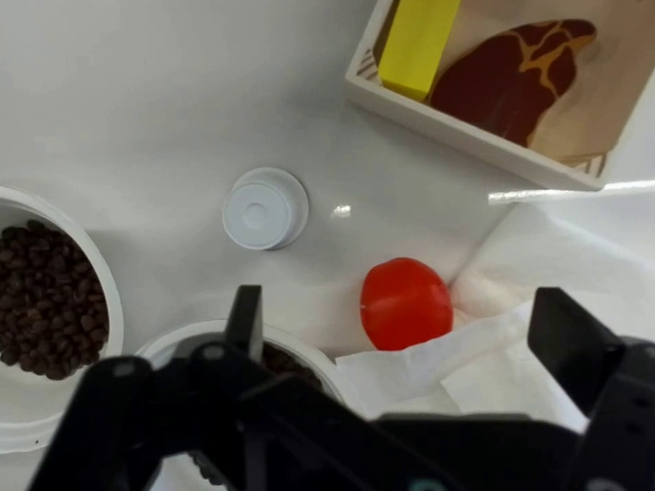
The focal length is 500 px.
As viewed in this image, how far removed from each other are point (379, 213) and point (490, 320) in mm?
87

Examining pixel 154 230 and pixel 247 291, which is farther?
pixel 154 230

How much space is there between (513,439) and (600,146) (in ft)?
0.67

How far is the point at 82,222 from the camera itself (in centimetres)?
31.7

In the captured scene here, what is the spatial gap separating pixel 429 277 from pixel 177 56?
20.0cm

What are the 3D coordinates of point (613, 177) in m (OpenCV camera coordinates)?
(0.163, -0.039, 0.295)

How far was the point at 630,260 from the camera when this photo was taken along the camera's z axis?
27.1 centimetres

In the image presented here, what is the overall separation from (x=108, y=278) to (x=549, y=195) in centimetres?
25.3

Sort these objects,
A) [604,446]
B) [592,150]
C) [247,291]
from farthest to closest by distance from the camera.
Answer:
[592,150] → [247,291] → [604,446]

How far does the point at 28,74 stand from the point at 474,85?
0.27 metres

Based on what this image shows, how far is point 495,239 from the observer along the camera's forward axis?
0.981ft

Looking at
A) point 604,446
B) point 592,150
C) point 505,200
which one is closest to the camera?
point 604,446

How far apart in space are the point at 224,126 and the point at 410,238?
0.434 ft

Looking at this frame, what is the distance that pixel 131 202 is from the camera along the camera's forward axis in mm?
313

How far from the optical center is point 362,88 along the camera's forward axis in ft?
0.80

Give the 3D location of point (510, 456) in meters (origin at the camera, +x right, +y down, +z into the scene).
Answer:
(0.031, 0.036, 0.088)

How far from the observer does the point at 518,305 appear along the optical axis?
286mm

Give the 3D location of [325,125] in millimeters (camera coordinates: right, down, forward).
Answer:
(-1, -72, 301)

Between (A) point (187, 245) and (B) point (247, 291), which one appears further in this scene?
(A) point (187, 245)

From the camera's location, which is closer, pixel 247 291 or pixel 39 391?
pixel 247 291

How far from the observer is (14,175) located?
12.45 inches

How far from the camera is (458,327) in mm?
295

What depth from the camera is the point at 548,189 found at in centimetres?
29.8
